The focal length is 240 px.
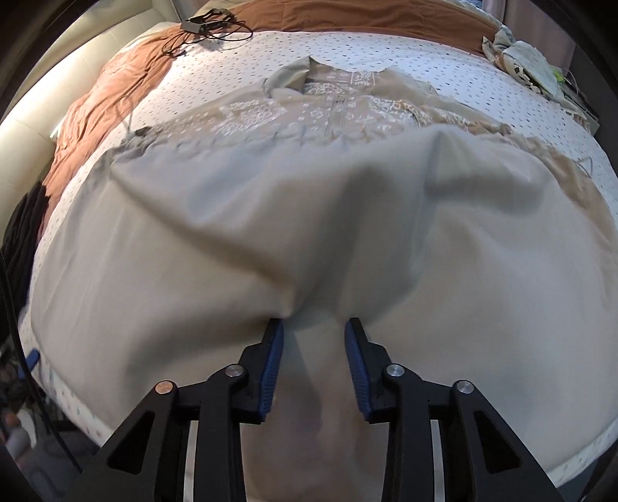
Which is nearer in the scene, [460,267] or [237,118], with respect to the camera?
[460,267]

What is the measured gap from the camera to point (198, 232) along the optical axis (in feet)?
0.452

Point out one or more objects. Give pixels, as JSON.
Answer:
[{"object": "large beige garment", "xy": [309, 216]}, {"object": "flowered bedsheet", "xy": [425, 62]}]

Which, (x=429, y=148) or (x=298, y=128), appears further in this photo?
(x=298, y=128)

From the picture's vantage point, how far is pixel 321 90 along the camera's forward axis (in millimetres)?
228

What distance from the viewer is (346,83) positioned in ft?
0.765

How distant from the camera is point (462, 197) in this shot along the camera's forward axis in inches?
5.20

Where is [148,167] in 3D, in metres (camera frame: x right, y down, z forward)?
(-0.183, -0.110, 0.201)

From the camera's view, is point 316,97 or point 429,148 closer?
point 429,148

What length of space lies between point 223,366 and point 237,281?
0.047 metres

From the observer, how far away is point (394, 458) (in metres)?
0.042

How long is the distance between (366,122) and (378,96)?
6.8 cm

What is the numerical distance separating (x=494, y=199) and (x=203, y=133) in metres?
0.284

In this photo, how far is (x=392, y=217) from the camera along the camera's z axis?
120mm

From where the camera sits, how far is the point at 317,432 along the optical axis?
96 mm

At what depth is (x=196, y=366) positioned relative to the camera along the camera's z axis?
0.113 metres

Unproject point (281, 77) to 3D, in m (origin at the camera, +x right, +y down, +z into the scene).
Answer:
(-0.039, -0.236, 0.227)

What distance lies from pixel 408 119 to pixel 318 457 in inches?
10.72
